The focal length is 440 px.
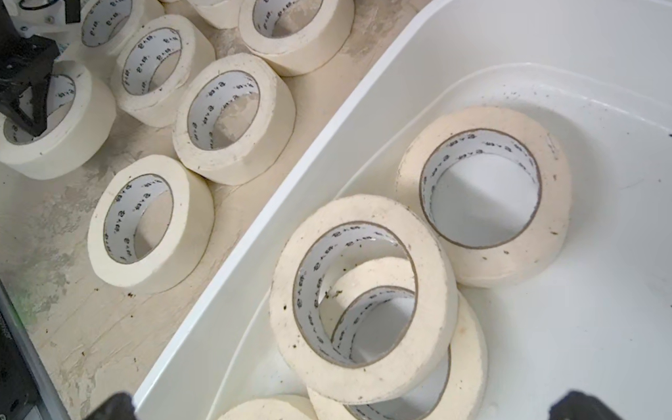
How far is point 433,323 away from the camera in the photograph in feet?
0.824

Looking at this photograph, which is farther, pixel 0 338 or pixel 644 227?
pixel 0 338

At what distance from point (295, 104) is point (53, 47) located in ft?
0.787

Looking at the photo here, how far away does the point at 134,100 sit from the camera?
18.80 inches

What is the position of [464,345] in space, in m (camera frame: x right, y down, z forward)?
(0.079, 0.076, 0.276)

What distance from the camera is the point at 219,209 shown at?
0.436 m

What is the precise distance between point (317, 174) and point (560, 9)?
0.640 feet

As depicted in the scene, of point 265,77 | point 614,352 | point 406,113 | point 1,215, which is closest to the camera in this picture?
point 614,352

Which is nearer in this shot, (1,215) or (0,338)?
(0,338)

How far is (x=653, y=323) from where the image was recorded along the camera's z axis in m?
0.272

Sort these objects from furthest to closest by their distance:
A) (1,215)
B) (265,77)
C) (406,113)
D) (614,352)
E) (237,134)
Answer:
(1,215), (237,134), (265,77), (406,113), (614,352)

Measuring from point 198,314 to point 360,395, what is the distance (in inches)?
4.46

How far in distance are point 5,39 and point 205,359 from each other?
13.23 inches

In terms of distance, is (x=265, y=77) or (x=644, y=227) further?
(x=265, y=77)

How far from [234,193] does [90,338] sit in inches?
7.43

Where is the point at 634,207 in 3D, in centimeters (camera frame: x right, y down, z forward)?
(20.1, -0.3, 29.3)

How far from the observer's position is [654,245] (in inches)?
11.12

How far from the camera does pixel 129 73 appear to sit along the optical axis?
506mm

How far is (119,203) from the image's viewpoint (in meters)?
0.445

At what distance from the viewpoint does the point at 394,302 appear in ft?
1.112

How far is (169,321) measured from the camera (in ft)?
1.373

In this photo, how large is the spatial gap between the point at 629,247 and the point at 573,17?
148mm

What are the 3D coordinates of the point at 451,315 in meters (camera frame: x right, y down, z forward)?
(0.068, 0.056, 0.261)
